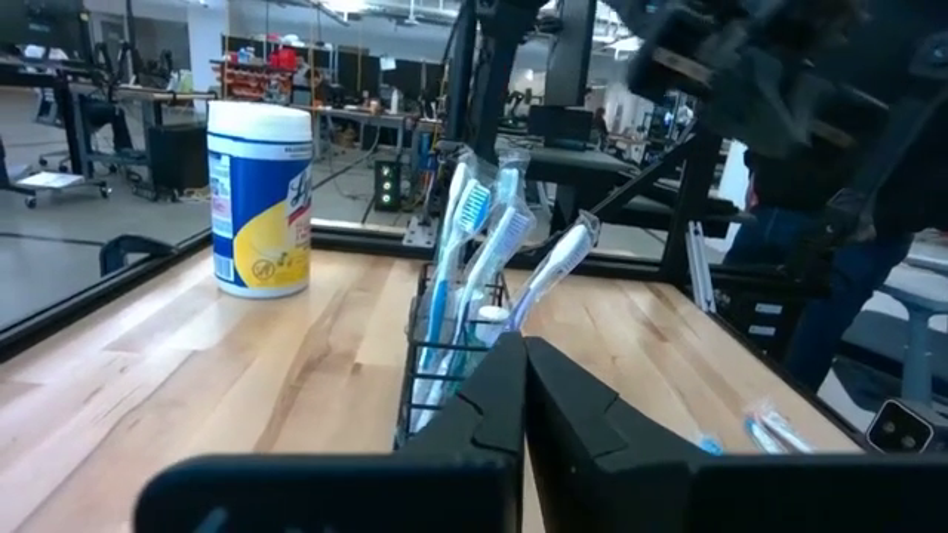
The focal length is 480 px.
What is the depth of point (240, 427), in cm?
38.2
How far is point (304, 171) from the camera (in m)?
0.576
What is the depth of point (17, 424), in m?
0.353
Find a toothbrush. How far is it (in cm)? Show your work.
Pixel: (573, 245)
Endpoints: (511, 316), (589, 229)
Size in the image = √((589 − 511)² + (316 − 229)²) = 117 px
Real size ≈ 8.3 cm
Depth = focal length × real size / size in the image = 480 × 8.3 / 117 = 34.1 cm
